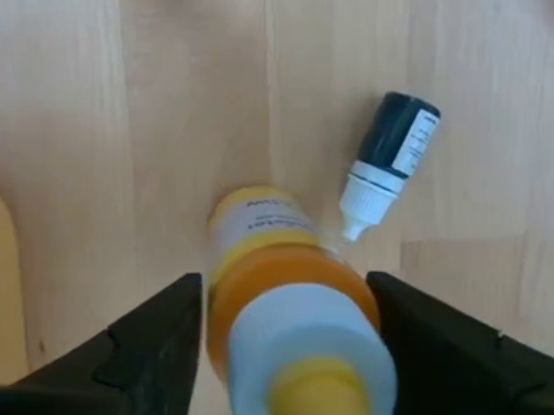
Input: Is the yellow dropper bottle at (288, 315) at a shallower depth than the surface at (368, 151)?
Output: Yes.
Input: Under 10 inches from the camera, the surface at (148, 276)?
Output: Yes.
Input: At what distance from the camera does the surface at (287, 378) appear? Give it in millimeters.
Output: 70 millimeters.
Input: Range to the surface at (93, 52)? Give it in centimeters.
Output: 14.1 centimeters.
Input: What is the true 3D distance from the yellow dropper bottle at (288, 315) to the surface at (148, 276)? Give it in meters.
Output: 0.095 meters.
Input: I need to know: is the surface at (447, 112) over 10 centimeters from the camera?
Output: Yes.
